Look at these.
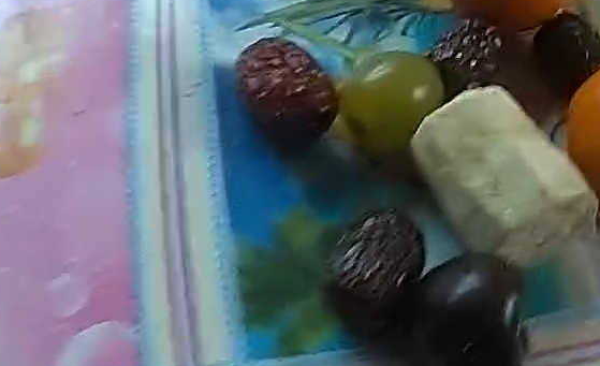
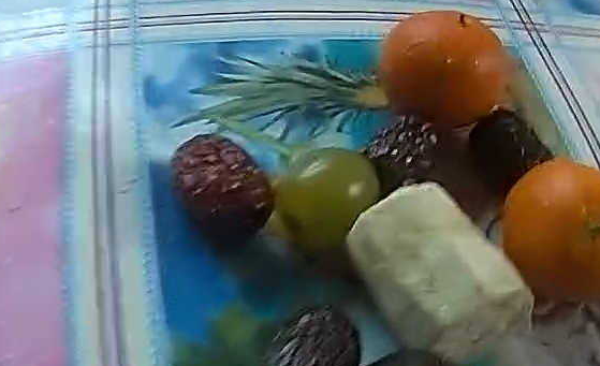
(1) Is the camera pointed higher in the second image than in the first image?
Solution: yes
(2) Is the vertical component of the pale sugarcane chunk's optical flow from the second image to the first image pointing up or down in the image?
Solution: up
